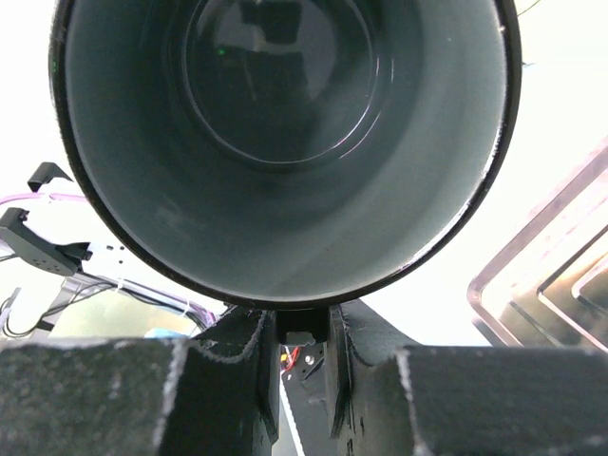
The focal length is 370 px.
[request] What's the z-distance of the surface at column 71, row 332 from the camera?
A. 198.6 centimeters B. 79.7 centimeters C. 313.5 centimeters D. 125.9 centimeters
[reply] B
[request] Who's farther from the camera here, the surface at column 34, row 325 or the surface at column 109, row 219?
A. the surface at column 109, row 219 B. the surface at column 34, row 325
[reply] B
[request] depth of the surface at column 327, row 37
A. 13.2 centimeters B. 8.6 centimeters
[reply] A
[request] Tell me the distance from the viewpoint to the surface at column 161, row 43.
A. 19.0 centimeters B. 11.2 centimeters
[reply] B
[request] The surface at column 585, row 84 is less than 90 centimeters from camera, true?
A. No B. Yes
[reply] B
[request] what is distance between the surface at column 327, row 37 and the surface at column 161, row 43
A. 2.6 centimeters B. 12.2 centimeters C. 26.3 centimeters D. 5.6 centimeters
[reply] D
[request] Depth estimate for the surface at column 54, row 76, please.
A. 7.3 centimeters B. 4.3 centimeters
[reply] A
